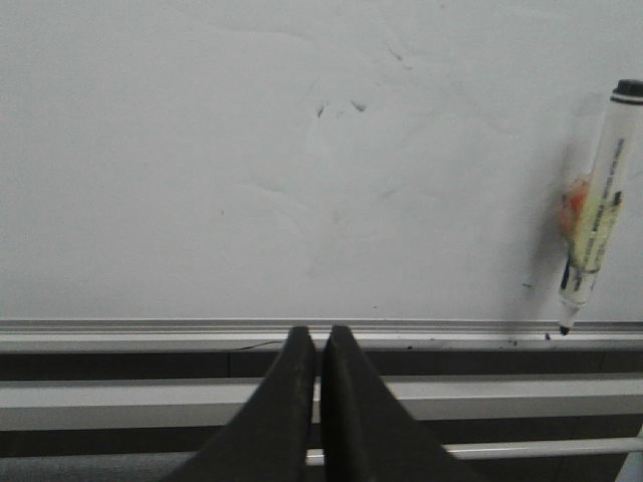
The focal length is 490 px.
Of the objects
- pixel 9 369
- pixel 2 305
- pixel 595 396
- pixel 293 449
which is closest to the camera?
pixel 293 449

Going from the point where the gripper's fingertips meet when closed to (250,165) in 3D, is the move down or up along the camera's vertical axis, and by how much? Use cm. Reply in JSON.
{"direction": "up", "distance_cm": 5.9}

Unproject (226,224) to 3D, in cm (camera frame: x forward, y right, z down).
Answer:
(24.0, -4.6, 0.2)

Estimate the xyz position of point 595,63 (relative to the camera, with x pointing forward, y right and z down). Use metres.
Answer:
(0.224, 0.122, -0.070)

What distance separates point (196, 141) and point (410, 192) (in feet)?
0.341

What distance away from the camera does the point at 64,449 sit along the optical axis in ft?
0.986

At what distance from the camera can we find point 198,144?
0.221 meters

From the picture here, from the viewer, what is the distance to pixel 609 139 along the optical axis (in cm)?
22.0

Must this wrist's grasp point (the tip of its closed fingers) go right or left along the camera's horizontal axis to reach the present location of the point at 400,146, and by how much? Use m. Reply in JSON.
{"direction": "right", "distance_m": 0.037}

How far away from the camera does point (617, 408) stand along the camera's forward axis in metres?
0.326

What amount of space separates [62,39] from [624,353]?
0.348 m

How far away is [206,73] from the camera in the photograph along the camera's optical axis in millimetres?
208

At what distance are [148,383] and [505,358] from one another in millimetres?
212

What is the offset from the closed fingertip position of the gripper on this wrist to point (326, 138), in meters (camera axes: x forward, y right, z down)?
(0.110, 0.002, -0.071)

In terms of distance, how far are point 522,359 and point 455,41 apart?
197 millimetres

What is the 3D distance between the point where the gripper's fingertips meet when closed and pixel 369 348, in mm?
171

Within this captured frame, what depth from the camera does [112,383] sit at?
0.933 feet

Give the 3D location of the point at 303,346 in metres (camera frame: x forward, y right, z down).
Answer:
(0.099, -0.004, 0.025)

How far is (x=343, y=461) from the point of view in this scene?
75 mm

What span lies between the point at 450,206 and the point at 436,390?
4.97 inches

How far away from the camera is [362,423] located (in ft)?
0.244

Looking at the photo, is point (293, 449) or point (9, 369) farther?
point (9, 369)

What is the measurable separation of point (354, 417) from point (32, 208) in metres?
0.205

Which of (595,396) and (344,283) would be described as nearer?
(344,283)

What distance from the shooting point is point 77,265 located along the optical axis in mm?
242

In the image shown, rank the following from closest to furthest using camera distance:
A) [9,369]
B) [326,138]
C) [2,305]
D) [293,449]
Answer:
[293,449] → [326,138] → [2,305] → [9,369]
